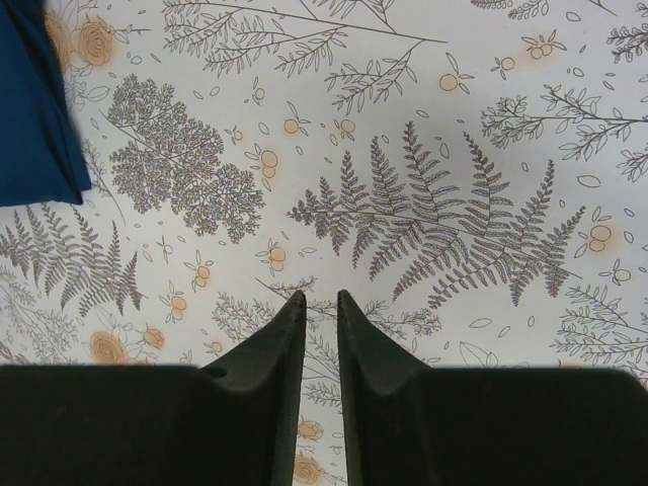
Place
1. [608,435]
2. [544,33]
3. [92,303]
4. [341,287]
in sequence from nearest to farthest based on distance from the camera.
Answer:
[608,435], [544,33], [341,287], [92,303]

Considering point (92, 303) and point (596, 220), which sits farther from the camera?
point (92, 303)

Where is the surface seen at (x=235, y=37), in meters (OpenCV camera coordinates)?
(-0.051, -0.120, 0.226)

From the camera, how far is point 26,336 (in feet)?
1.201

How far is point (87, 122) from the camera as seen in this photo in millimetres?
275

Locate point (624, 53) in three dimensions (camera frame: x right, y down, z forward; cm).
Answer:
(13.2, -8.5, 17.3)

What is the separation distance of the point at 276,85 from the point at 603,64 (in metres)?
0.160

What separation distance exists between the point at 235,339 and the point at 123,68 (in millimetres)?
197

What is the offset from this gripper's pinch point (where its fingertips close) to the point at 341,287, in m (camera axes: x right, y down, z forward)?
(0.012, 0.005, 0.099)

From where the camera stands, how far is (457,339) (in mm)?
233

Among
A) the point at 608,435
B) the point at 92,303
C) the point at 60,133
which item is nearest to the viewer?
the point at 608,435

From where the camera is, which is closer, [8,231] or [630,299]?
[630,299]

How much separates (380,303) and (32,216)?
287mm

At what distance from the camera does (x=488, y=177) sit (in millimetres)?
204

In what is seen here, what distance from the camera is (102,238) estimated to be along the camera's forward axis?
0.987 ft

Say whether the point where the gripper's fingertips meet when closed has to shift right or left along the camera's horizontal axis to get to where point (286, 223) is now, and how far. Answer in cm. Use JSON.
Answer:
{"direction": "left", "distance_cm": 2.2}

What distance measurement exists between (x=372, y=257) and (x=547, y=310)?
9.9cm

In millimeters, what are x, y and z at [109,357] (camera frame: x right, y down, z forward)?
(-183, 94, 336)

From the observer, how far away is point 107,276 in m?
0.311

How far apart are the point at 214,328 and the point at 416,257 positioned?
0.514 feet

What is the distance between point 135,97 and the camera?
25.8 cm

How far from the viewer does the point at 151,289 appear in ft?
0.982

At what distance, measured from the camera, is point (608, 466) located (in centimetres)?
3.0

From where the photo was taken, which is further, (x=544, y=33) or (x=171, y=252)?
(x=171, y=252)

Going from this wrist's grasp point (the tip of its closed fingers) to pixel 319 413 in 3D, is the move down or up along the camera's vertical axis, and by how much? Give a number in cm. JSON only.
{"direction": "down", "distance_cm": 9.9}

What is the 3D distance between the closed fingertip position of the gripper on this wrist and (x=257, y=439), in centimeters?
9.5

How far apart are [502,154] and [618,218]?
62 mm
